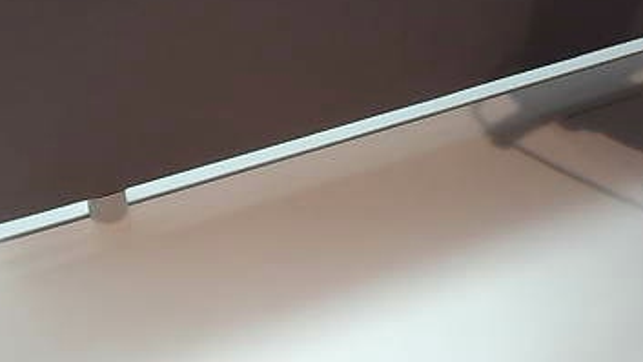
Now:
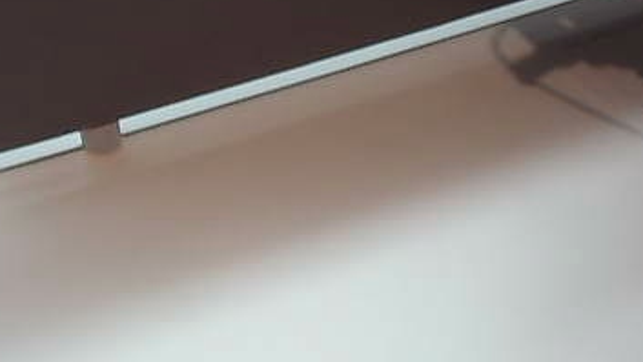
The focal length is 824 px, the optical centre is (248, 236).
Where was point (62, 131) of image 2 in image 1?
[69, 200]
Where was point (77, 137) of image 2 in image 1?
[84, 206]
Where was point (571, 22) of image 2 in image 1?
[557, 97]
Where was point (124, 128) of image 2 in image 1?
[130, 197]
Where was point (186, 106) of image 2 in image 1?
[190, 176]
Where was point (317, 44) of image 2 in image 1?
[318, 117]
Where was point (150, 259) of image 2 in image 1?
[153, 327]
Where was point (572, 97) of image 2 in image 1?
[568, 168]
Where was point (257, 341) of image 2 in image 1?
out of view
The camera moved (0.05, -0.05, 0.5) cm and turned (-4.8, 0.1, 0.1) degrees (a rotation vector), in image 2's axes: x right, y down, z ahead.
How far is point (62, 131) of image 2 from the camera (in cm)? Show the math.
Match in image 1: (69, 200)
Lens distortion: small
Without the rotation = (69, 200) rotated by (4.8, -0.1, -0.1) degrees = (66, 131)
Disparity in x = 66 - 62 = 4 px, too small to triangulate
Depth ≈ 46.2 cm
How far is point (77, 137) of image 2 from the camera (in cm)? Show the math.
Match in image 1: (84, 206)
Lens distortion: small
Without the rotation = (84, 206) rotated by (4.8, -0.1, -0.1) degrees = (81, 137)
Disparity in x = 81 - 77 = 4 px, too small to triangulate
Depth ≈ 50.1 cm
